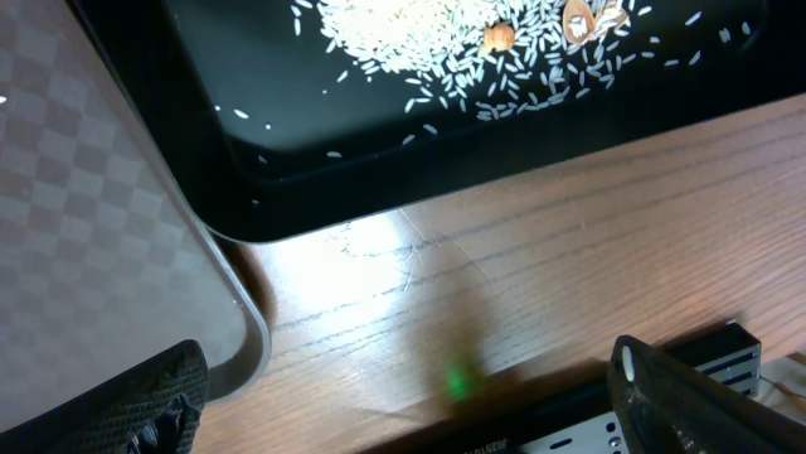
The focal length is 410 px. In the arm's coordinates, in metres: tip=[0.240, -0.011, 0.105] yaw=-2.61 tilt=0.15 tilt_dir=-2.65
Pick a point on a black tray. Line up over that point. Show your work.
Black tray: at (199, 54)
Spot straight below the gripper: (364, 195)
Offset right in the image ~ -0.065 m
Offset up in the image ~ 0.065 m
Image right, in the arm's axes = (cos(yaw), sin(yaw)) = (cos(-2.61), sin(-2.61)) = (-0.862, -0.507)
Image up, in the arm's axes = (-sin(yaw), cos(yaw)) = (0.507, -0.862)
Move = offset right * image right + offset up * image up = -0.065 * (-0.862, -0.507) + 0.065 * (0.507, -0.862) = (0.089, -0.023) m
Target = tip + move = (0.240, -0.011) + (0.089, -0.023) = (0.329, -0.034) m
Distance to move = sqrt(0.089**2 + (-0.023)**2) = 0.092 m
Lined up before the move (within 0.02 m)? 0.092 >= 0.02, so no
